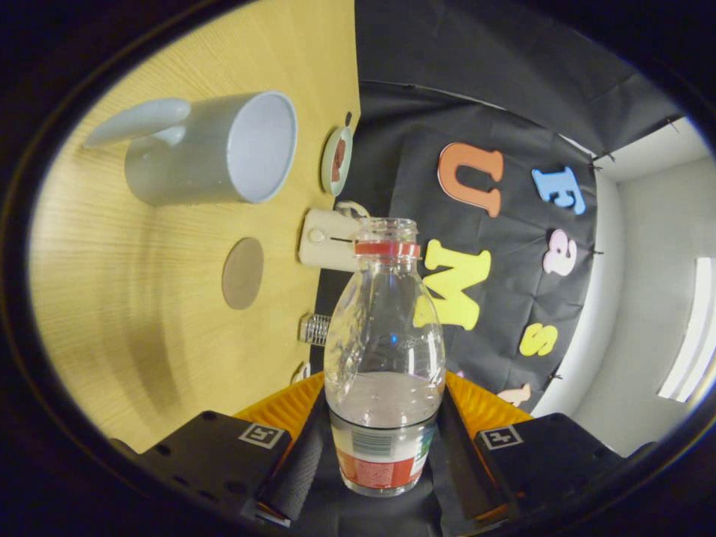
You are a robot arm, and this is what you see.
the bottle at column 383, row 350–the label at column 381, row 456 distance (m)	0.068
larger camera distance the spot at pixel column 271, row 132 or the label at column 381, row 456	spot at pixel column 271, row 132
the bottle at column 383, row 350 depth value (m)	0.096
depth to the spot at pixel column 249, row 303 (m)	0.300
